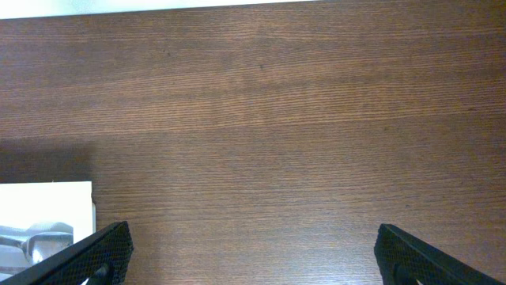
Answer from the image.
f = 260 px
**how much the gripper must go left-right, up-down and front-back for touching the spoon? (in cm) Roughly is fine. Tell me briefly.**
You'd move 23 cm left, 15 cm down and 13 cm forward.

